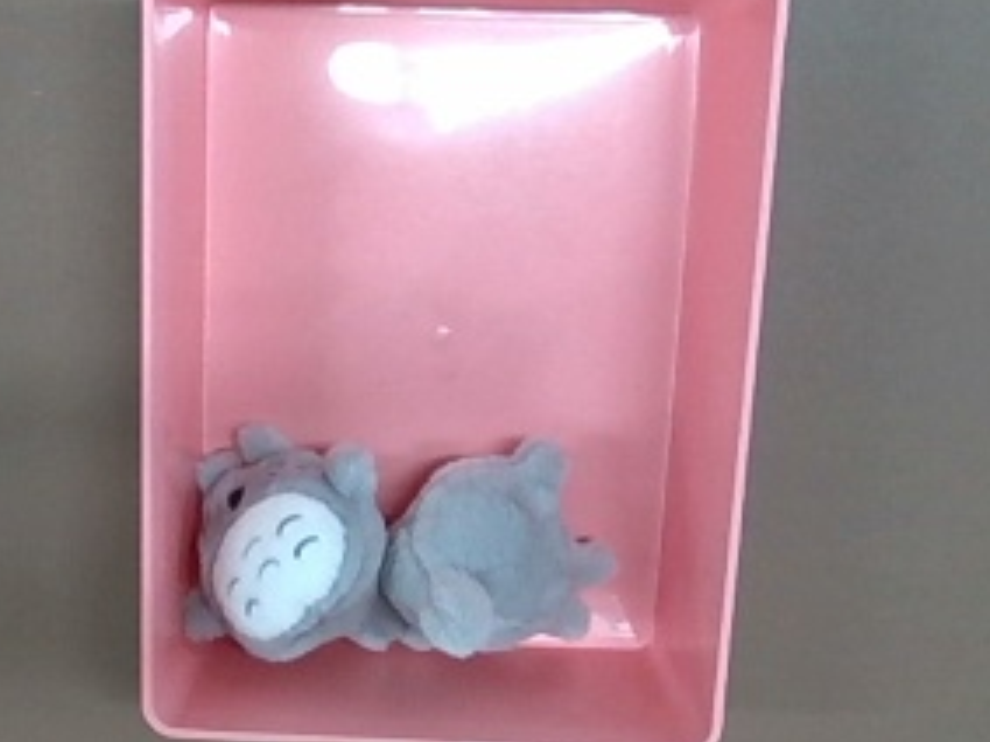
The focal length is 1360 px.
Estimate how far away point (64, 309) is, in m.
0.63
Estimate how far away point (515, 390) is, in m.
0.63
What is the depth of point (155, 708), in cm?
56.3
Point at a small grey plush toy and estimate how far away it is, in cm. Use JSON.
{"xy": [274, 551], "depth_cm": 57.6}
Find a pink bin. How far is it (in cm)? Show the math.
Location: (729, 362)
Edges: (142, 340), (757, 357)
Span in pixels = √((757 − 142)² + (357 − 340)²) = 615 px
Physical span ≈ 24.5 cm
Distance = focal length × physical span / span in pixels = 1360 × 24.5 / 615 = 54.2 cm
